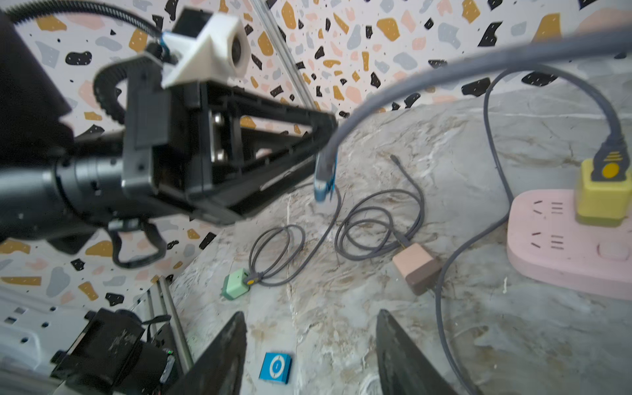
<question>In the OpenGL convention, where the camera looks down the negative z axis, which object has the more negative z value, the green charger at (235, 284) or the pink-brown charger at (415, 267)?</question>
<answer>the green charger</answer>
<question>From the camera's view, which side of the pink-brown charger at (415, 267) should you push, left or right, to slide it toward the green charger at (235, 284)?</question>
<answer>right</answer>
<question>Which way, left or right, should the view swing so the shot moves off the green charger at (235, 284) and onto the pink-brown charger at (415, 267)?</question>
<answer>right</answer>
